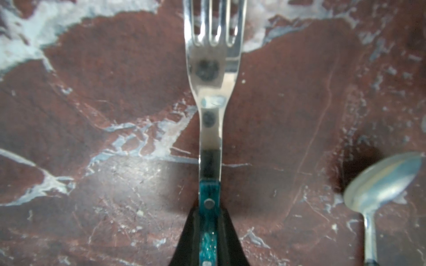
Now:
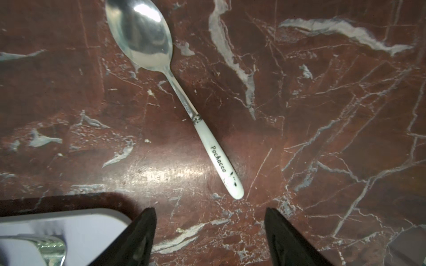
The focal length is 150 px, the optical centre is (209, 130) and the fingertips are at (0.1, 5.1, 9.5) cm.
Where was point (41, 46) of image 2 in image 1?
[248, 160]
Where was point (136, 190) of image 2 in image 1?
out of view
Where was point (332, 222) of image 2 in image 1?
out of view
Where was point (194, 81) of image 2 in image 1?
[387, 227]
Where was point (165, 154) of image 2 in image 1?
out of view
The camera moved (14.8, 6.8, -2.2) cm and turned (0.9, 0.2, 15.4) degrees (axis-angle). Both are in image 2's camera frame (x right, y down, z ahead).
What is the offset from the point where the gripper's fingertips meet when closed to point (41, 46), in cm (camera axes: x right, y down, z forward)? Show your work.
In image 1: (248, 160)
Lens distortion: small
Corrected for the turn = (248, 160) rotated by (-0.9, -0.2, -15.4) degrees = (254, 151)
Parallax in x = 254 - 41 = 213 px
Pixels from centre = 254 - 209 = 45 px
Depth = (focal length * move right - pixels from centre * move ahead) / parallax = (150 * 14.8 - 45 * (-2.2)) / 213 = (2220 - (-99)) / 213 = 2319 / 213 = 10.9 cm
Right of the camera ~ -12.3 cm
Down from the camera ~ -5.7 cm
From the fingertips = (right, down, depth) - fingertips = (-12.3, -5.7, 10.9) - (0.1, 5.1, 9.5) = (-12.4, -10.8, 1.4) cm
Would the fingertips close on that exact spot? no
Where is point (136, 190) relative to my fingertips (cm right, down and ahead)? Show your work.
In image 1: out of view, so can't triangulate
Estimated depth ~ 14.6 cm
Right of the camera ~ -7.2 cm
Down from the camera ~ 5.4 cm
From the fingertips = (right, down, depth) - fingertips = (-7.2, 5.4, 14.6) - (0.1, 5.1, 9.5) = (-7.3, 0.3, 5.1) cm
Would the fingertips close on that exact spot? no
